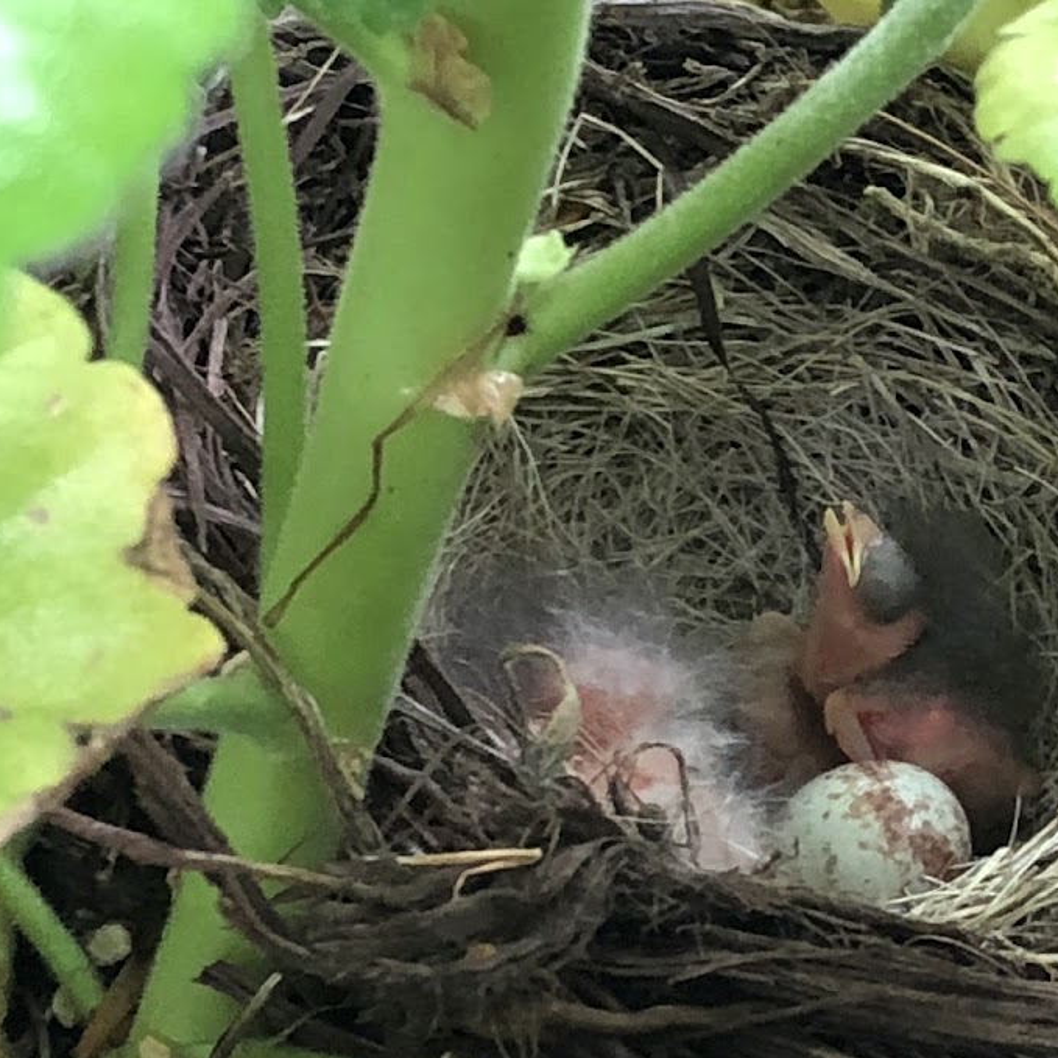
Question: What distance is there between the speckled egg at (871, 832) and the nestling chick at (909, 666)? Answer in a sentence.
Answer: My estimate is 43 mm.

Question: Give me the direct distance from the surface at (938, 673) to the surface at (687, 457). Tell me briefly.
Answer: Close to 36 mm.

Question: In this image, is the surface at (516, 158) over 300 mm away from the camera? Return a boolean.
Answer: false

